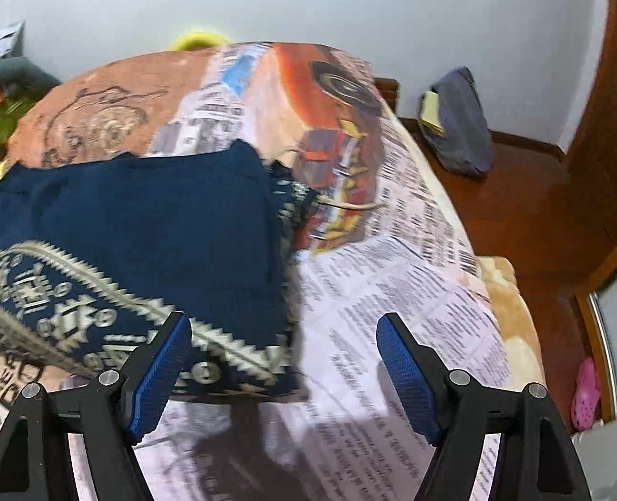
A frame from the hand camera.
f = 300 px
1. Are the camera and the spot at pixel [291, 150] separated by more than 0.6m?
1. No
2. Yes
1. No
